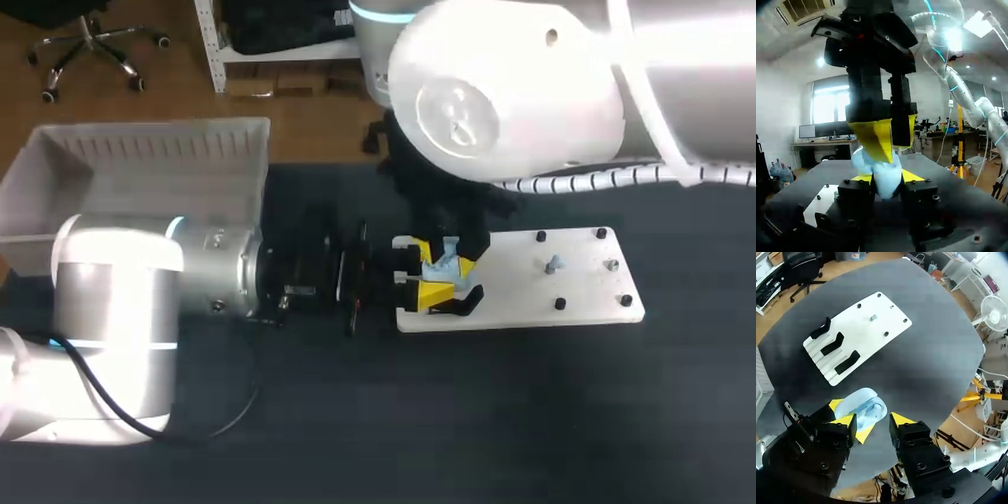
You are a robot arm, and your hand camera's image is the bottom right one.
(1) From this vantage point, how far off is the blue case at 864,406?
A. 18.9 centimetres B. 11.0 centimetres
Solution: B
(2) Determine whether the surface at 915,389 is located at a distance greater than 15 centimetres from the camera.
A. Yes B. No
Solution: A
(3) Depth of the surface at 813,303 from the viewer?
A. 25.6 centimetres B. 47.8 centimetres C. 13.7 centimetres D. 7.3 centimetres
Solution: A
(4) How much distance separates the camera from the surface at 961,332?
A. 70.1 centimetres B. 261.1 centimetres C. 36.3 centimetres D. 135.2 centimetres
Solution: C
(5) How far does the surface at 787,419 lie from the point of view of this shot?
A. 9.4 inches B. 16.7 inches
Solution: A
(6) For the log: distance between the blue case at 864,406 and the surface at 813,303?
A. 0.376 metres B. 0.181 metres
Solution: A
